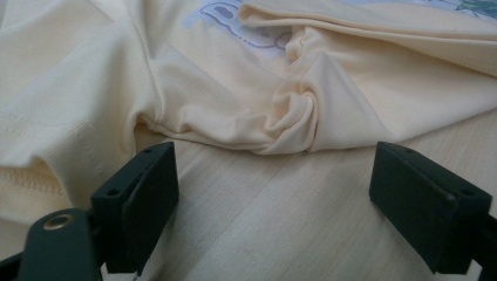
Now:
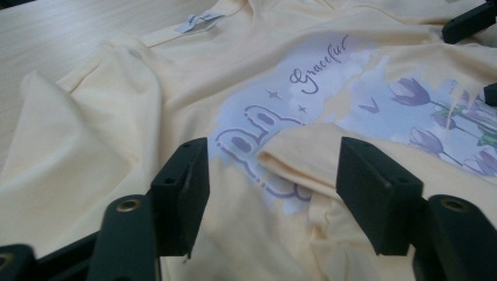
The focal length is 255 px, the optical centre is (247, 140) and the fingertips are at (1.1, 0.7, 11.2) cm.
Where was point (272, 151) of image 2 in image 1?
[254, 3]
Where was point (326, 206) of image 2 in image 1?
[301, 35]
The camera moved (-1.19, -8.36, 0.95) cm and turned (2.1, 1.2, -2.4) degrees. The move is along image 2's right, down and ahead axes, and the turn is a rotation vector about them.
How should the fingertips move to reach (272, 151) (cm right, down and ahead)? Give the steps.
Match in image 1: (254, 3)
Lens distortion: small
With the camera's turn undone = (254, 3) rotated by (-2.1, -1.2, 2.4) degrees = (254, 15)
Parallax in y = 15 - 151 = -136 px
Pixels from centre = 15 - 140 = -125 px
Depth = (focal length * move down - pixels from centre * move ahead) / parallax = (255 * (-8.36) - (-125) * 0.95) / (-136) = (-2131.8 - (-118.75)) / (-136) = -2013.05 / (-136) = 14.8 cm
Right of the camera = (x - centre x) * depth / focal length = (272 - 247) * 14.8 / 255 = 1.5 cm
Down from the camera = (y - centre y) * depth / focal length = (151 - 140) * 14.8 / 255 = 0.6 cm
Offset = (right, down, depth) - fingertips = (1.5, 0.6, 14.8) - (1.1, 0.7, 11.2) = (0.4, -0.1, 3.6) cm
Would closing now pinch that exact spot? no
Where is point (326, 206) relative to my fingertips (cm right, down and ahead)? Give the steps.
Match in image 1: (301, 35)
Lens distortion: small
With the camera's turn undone = (301, 35) rotated by (-2.1, -1.2, 2.4) degrees = (299, 48)
Parallax in y = 48 - 206 = -158 px
Pixels from centre = 48 - 140 = -92 px
Depth = (focal length * move down - pixels from centre * move ahead) / parallax = (255 * (-8.36) - (-92) * 0.95) / (-158) = (-2131.8 - (-87.4)) / (-158) = -2044.4 / (-158) = 12.9 cm
Right of the camera = (x - centre x) * depth / focal length = (326 - 247) * 12.9 / 255 = 4.0 cm
Down from the camera = (y - centre y) * depth / focal length = (206 - 140) * 12.9 / 255 = 3.3 cm
Offset = (right, down, depth) - fingertips = (4.0, 3.3, 12.9) - (1.1, 0.7, 11.2) = (2.9, 2.6, 1.7) cm
Would closing now pinch that exact spot? no
